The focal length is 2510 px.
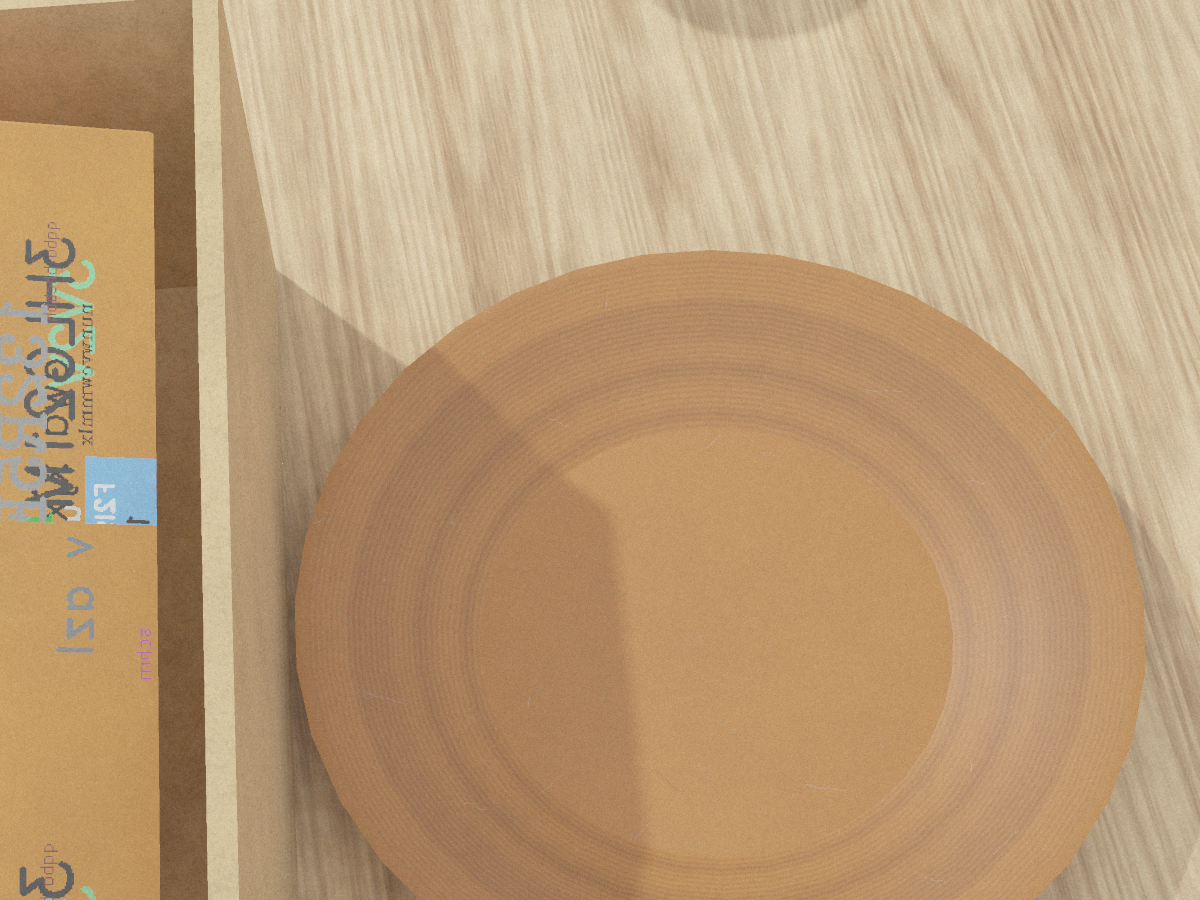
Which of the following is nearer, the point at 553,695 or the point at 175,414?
the point at 553,695

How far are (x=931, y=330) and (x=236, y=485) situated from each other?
204 millimetres

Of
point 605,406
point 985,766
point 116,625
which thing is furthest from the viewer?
point 605,406

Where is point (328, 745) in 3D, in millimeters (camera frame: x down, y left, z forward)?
(69, 63, 584)

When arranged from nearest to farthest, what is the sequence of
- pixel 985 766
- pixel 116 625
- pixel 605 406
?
1. pixel 116 625
2. pixel 985 766
3. pixel 605 406

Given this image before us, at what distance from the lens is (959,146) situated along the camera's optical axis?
27.33 inches

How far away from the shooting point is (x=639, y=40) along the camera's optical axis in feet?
2.34

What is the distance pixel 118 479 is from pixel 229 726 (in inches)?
2.58

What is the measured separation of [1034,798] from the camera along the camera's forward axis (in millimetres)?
583

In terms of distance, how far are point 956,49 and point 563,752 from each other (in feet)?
0.79

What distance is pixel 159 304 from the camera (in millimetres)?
665

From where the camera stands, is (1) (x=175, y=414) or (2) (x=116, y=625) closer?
(2) (x=116, y=625)

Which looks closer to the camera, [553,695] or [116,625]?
[116,625]

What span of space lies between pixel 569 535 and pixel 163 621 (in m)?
0.10

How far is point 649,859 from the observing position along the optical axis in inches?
23.09

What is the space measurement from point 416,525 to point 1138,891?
194 mm

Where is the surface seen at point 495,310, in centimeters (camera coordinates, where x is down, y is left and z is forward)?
(-3.6, 2.7, 64.3)

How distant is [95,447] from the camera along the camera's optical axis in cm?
51.6

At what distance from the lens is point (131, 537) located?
1.680ft

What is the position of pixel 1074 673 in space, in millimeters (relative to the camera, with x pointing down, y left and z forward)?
(53, -113, 599)

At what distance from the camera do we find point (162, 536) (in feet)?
2.07

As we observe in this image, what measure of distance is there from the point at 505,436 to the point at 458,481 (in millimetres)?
18

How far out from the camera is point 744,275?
2.132ft
